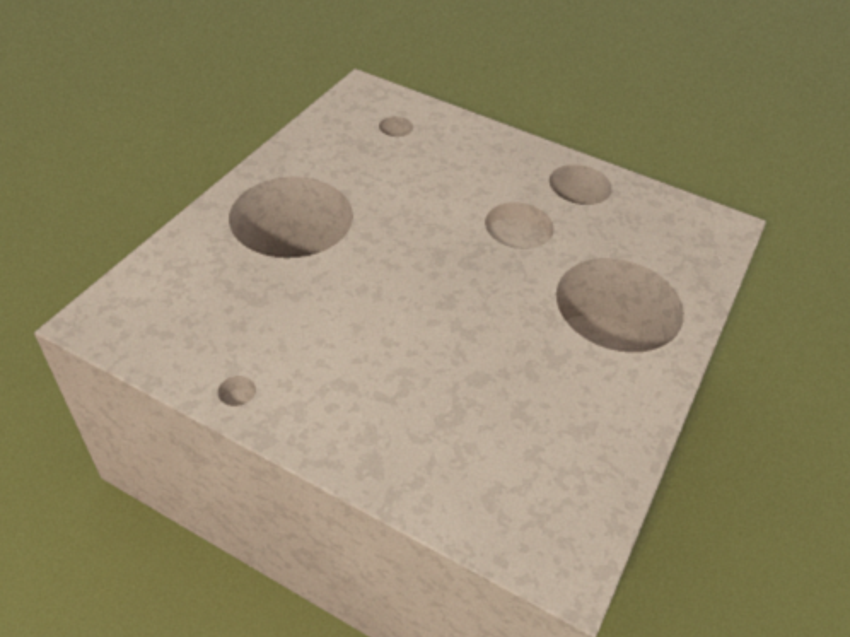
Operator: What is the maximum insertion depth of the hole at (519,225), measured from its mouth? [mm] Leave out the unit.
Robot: 7
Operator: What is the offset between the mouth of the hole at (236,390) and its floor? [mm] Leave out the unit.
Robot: 6
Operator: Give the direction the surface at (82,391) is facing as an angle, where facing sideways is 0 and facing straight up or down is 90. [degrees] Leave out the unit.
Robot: 0
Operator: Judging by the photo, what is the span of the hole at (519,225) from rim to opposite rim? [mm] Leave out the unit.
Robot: 24
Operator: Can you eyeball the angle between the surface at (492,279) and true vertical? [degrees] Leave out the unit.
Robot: 90
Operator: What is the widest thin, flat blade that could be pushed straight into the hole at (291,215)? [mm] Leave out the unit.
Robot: 41
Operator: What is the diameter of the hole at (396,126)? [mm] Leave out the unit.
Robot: 13
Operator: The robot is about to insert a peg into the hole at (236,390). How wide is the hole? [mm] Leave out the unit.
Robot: 10
